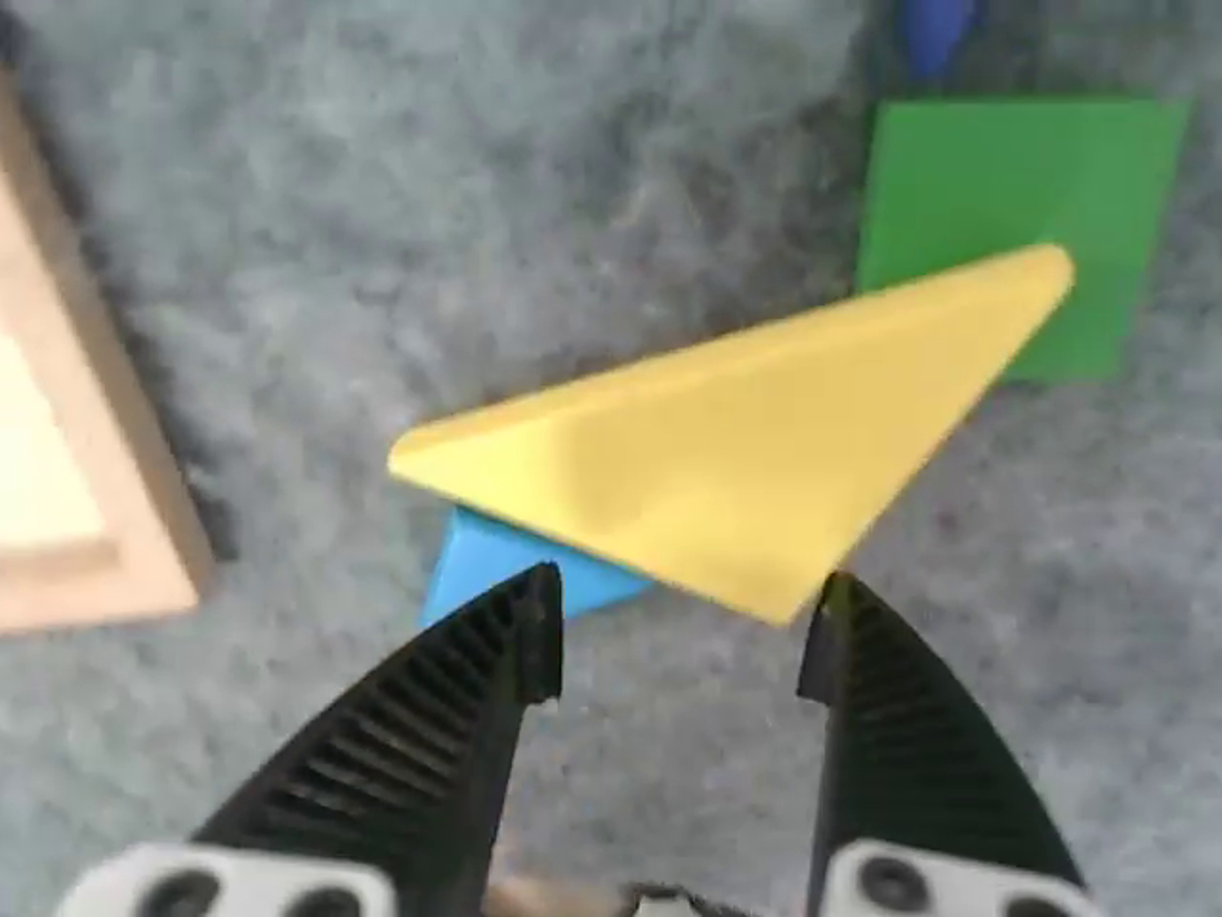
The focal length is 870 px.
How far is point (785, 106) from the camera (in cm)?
11.3
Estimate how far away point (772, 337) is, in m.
0.114
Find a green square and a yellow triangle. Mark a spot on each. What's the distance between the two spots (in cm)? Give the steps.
Green square: at (1024, 209), depth: about 10.8 cm
Yellow triangle: at (747, 449), depth: about 12.0 cm
Gap in the image plane: about 4.4 cm
Depth gap = 12.0 - 10.8 = 1.2 cm
Distance = sqrt(gap in the image plane^2 + depth gap^2) = sqrt(4.4^2 + 1.2^2) = 4.6 cm
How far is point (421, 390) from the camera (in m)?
0.134
